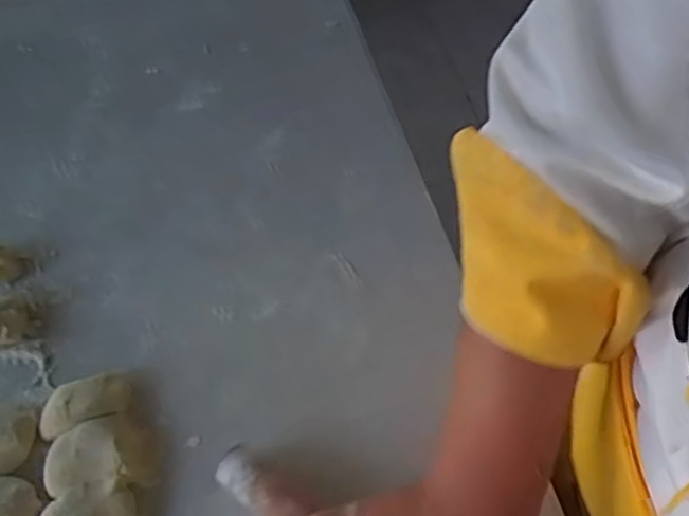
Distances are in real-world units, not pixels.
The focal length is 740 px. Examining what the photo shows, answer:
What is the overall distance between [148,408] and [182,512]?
2.89 inches

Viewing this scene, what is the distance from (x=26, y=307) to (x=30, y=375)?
52mm

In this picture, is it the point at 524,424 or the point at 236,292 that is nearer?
the point at 524,424

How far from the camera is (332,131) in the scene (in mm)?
663

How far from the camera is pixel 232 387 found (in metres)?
0.491

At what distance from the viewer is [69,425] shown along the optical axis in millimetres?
462

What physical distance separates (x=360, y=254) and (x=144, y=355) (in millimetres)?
174

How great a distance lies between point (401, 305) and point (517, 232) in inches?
7.37

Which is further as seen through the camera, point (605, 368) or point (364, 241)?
point (364, 241)

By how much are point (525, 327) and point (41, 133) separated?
465 mm

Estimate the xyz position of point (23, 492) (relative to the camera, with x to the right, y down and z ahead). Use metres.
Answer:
(-0.185, 0.136, 0.439)

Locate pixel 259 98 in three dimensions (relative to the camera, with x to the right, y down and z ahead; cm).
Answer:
(-7.8, -14.7, 68.6)

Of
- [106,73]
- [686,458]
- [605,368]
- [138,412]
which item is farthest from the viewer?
[106,73]

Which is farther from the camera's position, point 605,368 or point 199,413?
point 199,413

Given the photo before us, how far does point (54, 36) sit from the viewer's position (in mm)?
727

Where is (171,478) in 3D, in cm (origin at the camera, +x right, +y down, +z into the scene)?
(-10.3, 13.3, 45.1)

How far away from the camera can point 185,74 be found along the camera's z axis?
0.696 m

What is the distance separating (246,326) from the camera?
0.526 meters

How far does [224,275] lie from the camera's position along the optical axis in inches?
21.75

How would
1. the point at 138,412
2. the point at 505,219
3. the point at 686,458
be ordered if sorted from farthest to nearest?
the point at 138,412
the point at 505,219
the point at 686,458

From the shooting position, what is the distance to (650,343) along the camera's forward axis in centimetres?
36.2

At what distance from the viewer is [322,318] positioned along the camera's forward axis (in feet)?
1.740

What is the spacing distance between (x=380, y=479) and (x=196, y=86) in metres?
0.417
